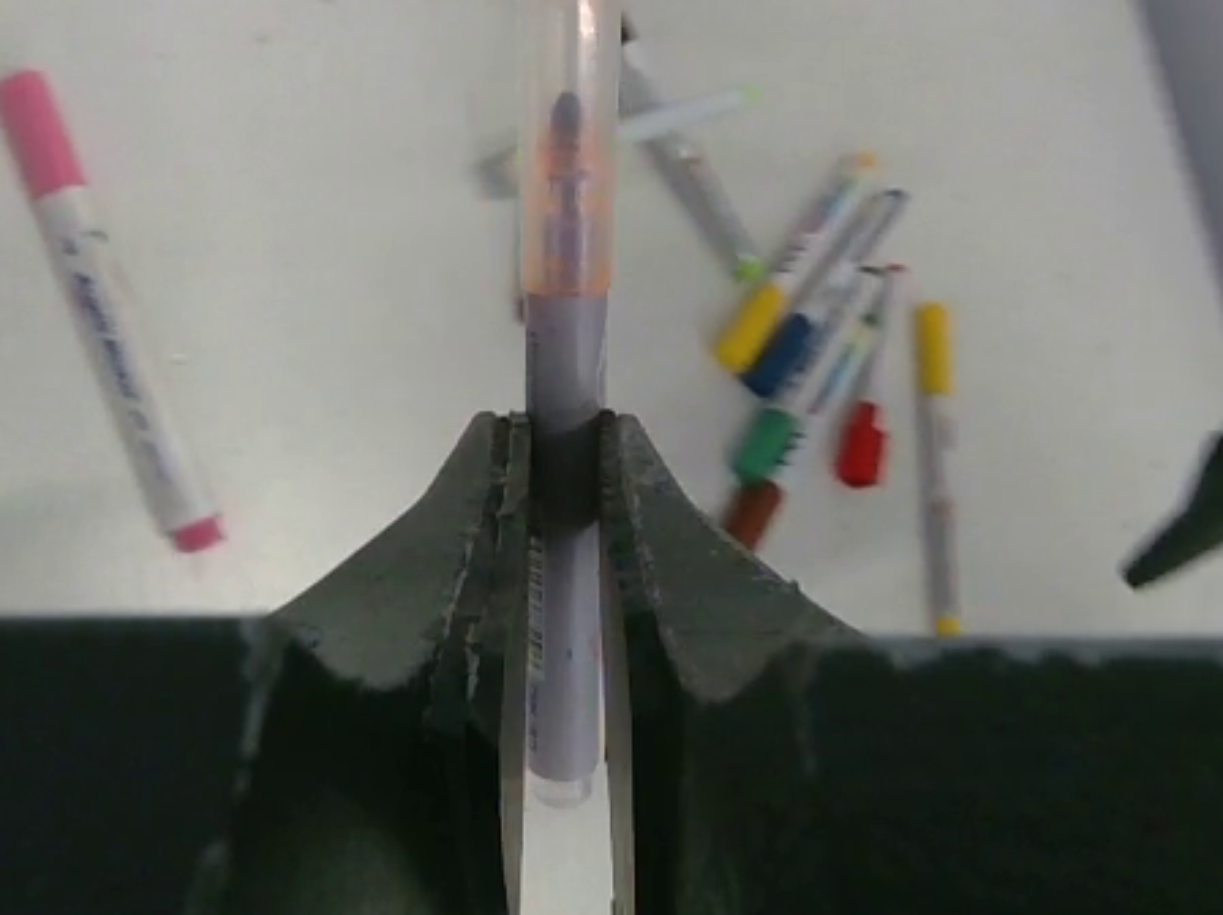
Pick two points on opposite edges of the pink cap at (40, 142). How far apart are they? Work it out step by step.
Physical span ≈ 3.0 cm
Edge pixels: (14, 75), (58, 189)
Span in pixels = √((58 - 14)² + (189 - 75)²) = 122 px
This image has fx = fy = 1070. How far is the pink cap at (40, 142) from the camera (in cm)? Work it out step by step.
Depth = focal length · physical span / span in pixels = 1070 · 3.0 / 122 = 26.3 cm
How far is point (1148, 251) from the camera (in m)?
0.636
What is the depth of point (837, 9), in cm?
49.2
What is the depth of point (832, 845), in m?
0.033
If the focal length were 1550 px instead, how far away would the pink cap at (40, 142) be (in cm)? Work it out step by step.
Depth = focal length · physical span / span in pixels = 1550 · 3.0 / 122 = 38.1 cm
